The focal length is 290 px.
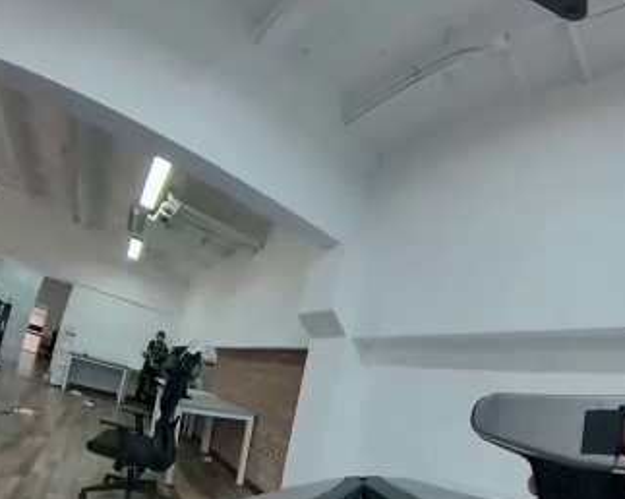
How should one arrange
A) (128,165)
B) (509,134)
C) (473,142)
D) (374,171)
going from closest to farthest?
(509,134)
(473,142)
(374,171)
(128,165)

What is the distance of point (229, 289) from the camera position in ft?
14.12

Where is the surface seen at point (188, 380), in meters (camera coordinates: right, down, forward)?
(-0.867, 0.832, 1.793)

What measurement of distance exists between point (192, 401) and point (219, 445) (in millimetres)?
881

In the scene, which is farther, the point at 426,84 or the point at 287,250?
the point at 287,250

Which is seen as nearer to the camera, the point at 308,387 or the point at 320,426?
the point at 320,426

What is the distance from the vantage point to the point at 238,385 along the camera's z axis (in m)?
3.07

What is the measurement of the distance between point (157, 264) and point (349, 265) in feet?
16.86

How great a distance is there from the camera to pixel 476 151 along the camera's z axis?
167.7cm

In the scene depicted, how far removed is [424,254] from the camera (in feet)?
5.30

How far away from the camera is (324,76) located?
227.6 cm

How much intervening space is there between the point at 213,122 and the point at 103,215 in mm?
4917

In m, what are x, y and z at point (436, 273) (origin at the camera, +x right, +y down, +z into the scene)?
(0.659, 0.108, 1.480)

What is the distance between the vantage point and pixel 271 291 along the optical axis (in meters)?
3.14

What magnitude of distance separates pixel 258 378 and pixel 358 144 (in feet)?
7.90

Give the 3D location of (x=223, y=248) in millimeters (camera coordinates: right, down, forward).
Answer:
(-1498, -49, 5019)

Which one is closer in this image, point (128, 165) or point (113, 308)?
point (128, 165)

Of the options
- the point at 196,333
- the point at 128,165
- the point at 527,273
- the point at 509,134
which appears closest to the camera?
the point at 527,273

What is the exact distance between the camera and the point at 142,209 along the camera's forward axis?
3836mm

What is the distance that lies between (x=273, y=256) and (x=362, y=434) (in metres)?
2.37

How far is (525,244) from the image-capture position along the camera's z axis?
1.15 metres

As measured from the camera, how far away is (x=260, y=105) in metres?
1.93

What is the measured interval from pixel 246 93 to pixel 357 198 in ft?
3.43
